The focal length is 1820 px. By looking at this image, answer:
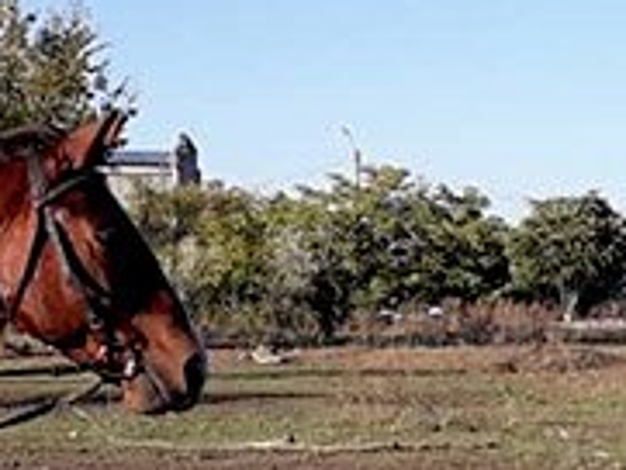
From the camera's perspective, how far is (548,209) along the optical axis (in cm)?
5315

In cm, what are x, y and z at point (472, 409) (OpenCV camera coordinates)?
(203, 222, 2308)

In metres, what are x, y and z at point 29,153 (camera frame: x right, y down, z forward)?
(-0.74, -0.21, 4.87)

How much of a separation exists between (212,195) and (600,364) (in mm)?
23450

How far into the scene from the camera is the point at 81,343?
472 cm

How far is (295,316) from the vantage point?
1728 inches

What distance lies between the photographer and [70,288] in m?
4.72

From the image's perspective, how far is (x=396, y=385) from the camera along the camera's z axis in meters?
27.2

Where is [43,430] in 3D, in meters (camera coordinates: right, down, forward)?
(-3.07, 2.24, 21.03)

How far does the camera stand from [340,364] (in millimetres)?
33416

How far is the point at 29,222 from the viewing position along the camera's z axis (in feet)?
15.7

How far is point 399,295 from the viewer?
160 feet

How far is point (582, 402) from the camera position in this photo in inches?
948

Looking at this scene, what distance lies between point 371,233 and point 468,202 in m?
5.92

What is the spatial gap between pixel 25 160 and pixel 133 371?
63 centimetres
